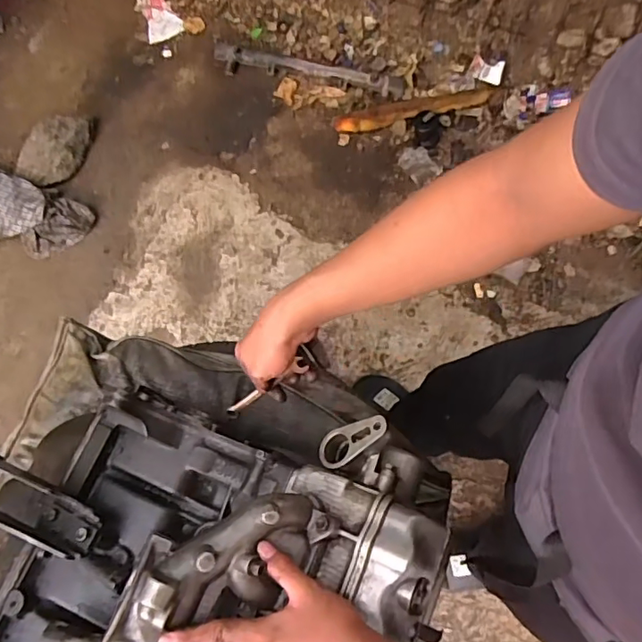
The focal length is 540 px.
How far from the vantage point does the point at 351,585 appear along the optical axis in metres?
0.454

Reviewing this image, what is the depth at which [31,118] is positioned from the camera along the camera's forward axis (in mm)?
1594

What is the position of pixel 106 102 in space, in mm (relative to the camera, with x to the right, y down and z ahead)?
(-603, -612, 1555)

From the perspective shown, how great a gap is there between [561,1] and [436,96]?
0.366 metres

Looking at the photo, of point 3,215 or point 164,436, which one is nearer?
point 164,436

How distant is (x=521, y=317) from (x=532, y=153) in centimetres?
104.1

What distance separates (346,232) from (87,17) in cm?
112.3

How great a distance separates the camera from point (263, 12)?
5.385 feet

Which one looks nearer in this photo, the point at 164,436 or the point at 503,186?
the point at 503,186

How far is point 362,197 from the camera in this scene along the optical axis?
1.478m

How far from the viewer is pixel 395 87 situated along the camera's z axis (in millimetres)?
1516

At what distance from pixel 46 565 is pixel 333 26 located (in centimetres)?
151.6

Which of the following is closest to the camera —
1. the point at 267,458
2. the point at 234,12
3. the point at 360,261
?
the point at 360,261

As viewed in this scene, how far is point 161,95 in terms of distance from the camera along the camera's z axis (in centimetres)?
160.5

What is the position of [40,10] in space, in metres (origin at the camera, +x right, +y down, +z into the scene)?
(-0.863, -0.952, 1.719)

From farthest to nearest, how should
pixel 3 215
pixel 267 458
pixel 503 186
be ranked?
pixel 3 215 → pixel 267 458 → pixel 503 186

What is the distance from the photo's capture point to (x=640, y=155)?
27.3cm

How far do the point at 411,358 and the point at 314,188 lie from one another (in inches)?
21.12

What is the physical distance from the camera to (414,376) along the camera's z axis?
1.332m

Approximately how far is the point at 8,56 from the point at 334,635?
181.3 centimetres

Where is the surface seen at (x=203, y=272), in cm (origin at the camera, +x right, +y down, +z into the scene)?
(-30.8, -12.4, 141.6)

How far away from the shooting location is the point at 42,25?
5.595 ft

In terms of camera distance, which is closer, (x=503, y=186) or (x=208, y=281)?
(x=503, y=186)
